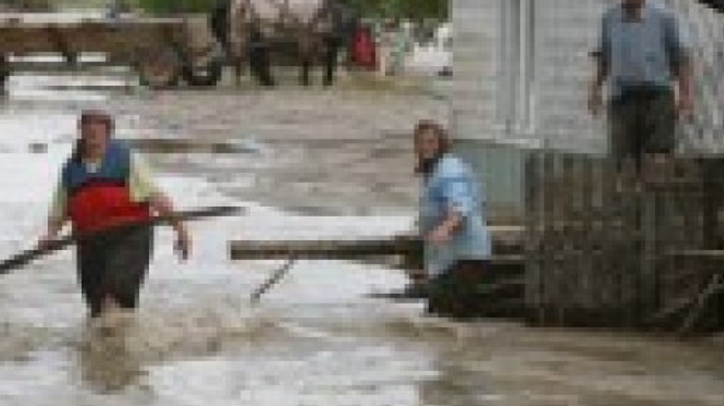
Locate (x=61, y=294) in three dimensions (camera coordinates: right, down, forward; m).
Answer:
(-2.02, 0.61, 16.55)

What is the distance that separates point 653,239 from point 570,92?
5.75m

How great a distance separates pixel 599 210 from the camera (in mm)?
14243

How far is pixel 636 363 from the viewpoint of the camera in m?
13.4

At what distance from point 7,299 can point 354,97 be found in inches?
1009

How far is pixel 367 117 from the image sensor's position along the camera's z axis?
36363 millimetres

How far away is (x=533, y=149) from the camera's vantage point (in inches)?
820

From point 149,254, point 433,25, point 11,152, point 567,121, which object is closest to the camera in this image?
point 149,254

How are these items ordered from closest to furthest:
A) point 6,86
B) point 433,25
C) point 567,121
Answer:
point 567,121 → point 6,86 → point 433,25

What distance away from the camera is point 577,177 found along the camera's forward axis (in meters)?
14.2

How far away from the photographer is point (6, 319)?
15241 mm

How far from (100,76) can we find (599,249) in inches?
1496

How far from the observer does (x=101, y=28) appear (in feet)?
147

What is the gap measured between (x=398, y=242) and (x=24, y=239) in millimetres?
5438

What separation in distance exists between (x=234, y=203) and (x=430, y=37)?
136 ft

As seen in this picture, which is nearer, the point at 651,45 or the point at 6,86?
the point at 651,45

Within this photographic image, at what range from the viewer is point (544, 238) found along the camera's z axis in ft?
47.1

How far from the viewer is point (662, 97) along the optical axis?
1637cm

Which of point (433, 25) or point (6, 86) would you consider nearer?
point (6, 86)

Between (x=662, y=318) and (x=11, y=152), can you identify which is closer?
(x=662, y=318)

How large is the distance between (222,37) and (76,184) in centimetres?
3259

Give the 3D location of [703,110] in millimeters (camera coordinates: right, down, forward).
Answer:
(2592, -705, 18757)

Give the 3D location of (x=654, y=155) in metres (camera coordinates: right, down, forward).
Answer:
(1.83, -0.30, 15.44)
